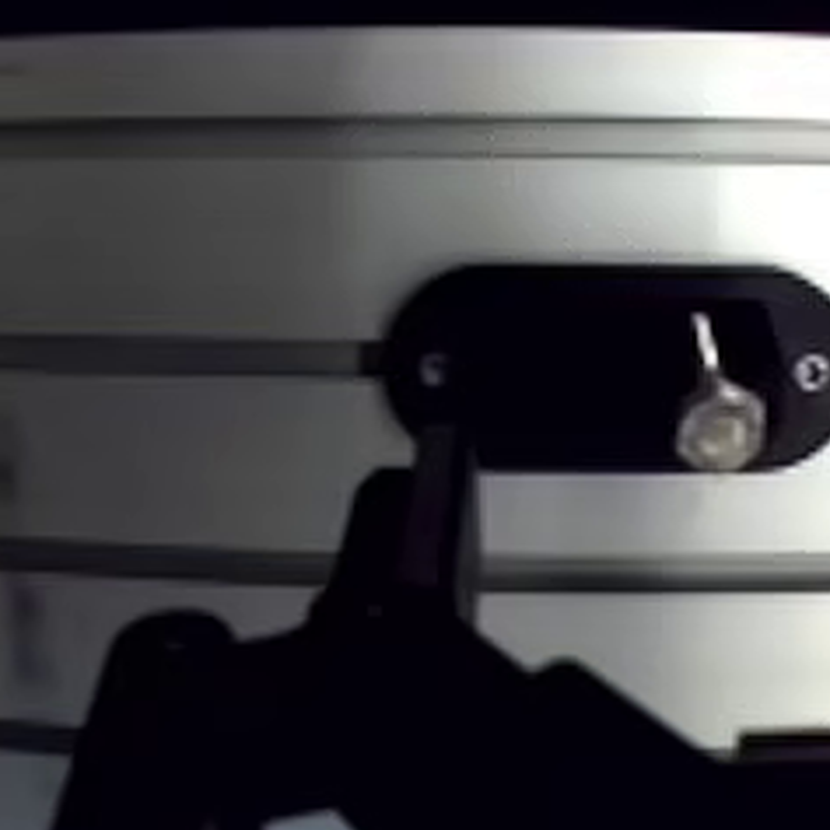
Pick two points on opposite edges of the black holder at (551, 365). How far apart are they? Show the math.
Actual span ≈ 4.5 cm
Edge pixels: (614, 264), (614, 471)
Apparent span = 471 − 264 = 207 px
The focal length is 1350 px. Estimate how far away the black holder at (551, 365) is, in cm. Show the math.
Distance = focal length × actual span / apparent span = 1350 × 4.5 / 207 = 29.3 cm
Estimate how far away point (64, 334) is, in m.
0.299
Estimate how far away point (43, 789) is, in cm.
31.5
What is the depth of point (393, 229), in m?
0.297
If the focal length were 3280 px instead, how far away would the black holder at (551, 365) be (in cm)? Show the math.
Distance = focal length × actual span / apparent span = 3280 × 4.5 / 207 = 71.3 cm
